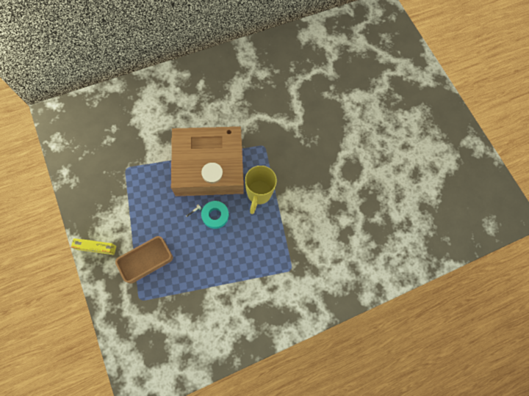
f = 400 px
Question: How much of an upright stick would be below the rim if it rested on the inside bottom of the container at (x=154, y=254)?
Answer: 2.2cm.

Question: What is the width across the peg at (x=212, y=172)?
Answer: 5.1cm.

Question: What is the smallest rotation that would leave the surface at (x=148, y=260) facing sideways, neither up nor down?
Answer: 90 deg.

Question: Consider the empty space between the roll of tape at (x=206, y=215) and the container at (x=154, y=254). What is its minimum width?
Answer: 10.6cm.

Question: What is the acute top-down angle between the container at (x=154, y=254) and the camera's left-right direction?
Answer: 31 deg.

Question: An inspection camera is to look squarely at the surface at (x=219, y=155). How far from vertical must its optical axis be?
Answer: 0 deg.

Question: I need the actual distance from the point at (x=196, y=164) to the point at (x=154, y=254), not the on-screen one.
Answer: 24.4cm.

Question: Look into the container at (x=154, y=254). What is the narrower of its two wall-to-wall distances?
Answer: 5.9cm.

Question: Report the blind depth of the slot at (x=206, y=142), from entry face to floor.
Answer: 1.0cm.

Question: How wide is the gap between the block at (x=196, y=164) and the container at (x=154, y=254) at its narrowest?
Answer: 11.5cm.

